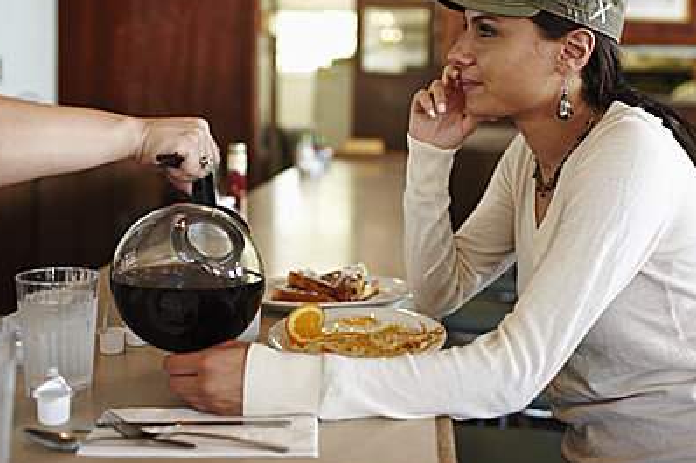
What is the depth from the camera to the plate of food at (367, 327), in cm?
130.0
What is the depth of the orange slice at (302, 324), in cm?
129.9
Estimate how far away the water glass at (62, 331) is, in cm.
109.0
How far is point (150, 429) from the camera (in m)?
0.97
